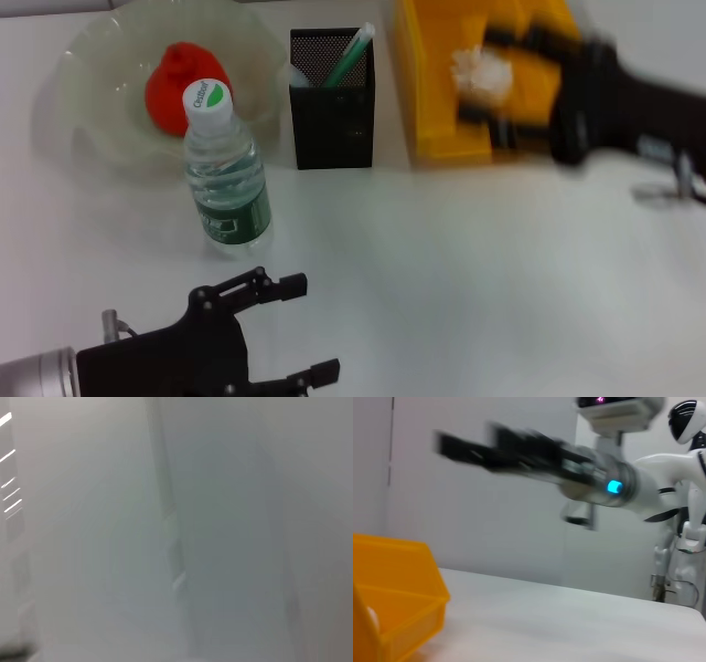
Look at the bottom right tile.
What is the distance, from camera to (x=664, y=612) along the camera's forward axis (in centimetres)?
67.9

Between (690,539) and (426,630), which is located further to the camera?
(690,539)

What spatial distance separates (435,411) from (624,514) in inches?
75.41

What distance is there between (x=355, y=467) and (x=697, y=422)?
1.663 meters

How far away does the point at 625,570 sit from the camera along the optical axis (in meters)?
2.583

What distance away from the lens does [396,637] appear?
348 millimetres

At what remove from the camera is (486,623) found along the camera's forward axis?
547 millimetres

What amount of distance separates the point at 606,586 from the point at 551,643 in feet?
7.126

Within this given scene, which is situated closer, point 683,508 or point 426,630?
point 426,630

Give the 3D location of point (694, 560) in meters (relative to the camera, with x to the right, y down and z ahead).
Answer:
(0.727, 0.139, 1.757)

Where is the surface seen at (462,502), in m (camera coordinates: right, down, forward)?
(-0.145, -0.058, 0.836)

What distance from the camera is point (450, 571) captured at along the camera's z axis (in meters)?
0.807

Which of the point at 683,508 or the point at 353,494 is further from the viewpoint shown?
the point at 683,508

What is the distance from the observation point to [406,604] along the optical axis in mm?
451

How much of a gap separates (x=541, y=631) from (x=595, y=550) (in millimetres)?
2098

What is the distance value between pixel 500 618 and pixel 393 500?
1.403ft

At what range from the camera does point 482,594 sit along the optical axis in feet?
2.217

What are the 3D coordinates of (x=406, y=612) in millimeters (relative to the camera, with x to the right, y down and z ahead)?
(-141, 95, 451)

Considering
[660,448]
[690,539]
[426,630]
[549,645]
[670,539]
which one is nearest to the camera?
[426,630]

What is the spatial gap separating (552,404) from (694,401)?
137.3 centimetres

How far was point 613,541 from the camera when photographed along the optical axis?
101.38 inches

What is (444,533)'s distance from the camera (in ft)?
2.777

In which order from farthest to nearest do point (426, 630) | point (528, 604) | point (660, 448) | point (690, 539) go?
point (660, 448) → point (690, 539) → point (528, 604) → point (426, 630)
